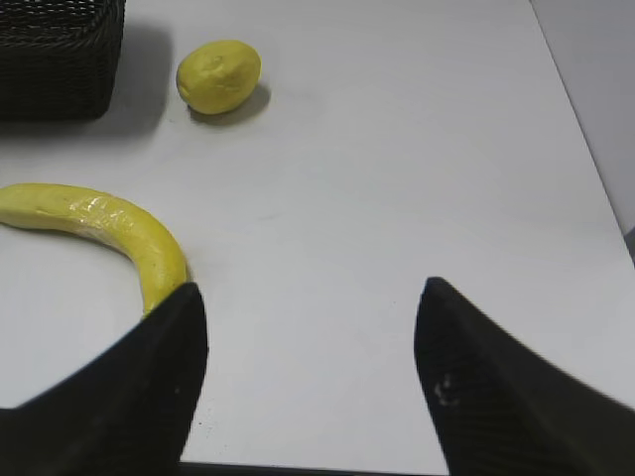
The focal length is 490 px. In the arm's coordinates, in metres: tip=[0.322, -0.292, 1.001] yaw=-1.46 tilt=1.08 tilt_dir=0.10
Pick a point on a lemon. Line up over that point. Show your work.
Lemon: pixel (219, 75)
Where the gripper would land: below the picture
Offset right in the picture: about -0.079 m
Offset up in the picture: about 0.343 m
Picture right, in the arm's axes = (cos(yaw), sin(yaw)) = (cos(-1.46), sin(-1.46)) = (0.111, -0.994)
Picture up, in the arm's axes = (-sin(yaw), cos(yaw)) = (0.994, 0.111)
Move = offset right * picture right + offset up * picture up = -0.079 * (0.111, -0.994) + 0.343 * (0.994, 0.111) = (0.332, 0.117) m
Goal = tip + move = (0.322, -0.292) + (0.332, 0.117) = (0.654, -0.175) m
Length of the move = sqrt(0.332^2 + 0.117^2) = 0.352 m
Lined up before the move (within 0.02 m)? 0.352 >= 0.02, so no
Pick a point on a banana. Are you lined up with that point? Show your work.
Banana: pixel (104, 233)
Where the gripper would land: below the picture
Offset right in the picture: about -0.151 m
Offset up in the picture: about 0.171 m
Picture right, in the arm's axes = (cos(yaw), sin(yaw)) = (cos(-1.46), sin(-1.46)) = (0.111, -0.994)
Picture up, in the arm's axes = (-sin(yaw), cos(yaw)) = (0.994, 0.111)
Move = offset right * picture right + offset up * picture up = -0.151 * (0.111, -0.994) + 0.171 * (0.994, 0.111) = (0.153, 0.169) m
Goal = tip + move = (0.322, -0.292) + (0.153, 0.169) = (0.475, -0.123) m
Length of the move = sqrt(0.153^2 + 0.169^2) = 0.228 m
Lined up (within 0.02 m)? 0.228 >= 0.02, so no
